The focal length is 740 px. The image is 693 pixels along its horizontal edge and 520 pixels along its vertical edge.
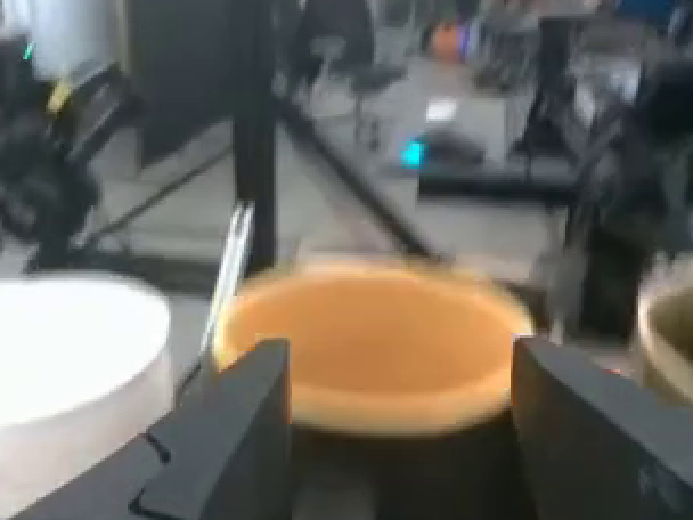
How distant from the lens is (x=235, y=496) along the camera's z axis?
0.07 m

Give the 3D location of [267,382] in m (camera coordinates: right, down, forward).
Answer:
(-0.010, 0.015, 0.090)

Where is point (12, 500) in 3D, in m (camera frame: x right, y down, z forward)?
(-0.098, 0.070, 0.216)

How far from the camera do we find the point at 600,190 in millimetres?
530

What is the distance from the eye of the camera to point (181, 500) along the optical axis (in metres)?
0.06

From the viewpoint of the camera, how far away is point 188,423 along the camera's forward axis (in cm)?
7.7

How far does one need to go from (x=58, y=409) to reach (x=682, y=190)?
43.9 centimetres

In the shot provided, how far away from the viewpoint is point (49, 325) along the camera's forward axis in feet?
0.86

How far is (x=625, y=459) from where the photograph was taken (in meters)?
0.07

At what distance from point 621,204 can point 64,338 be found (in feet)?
1.32

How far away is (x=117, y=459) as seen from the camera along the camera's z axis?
6.9 cm

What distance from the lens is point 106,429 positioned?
8.99 inches

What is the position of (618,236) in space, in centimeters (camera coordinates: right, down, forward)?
(19.4, -1.8, 53.1)

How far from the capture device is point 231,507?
73 millimetres
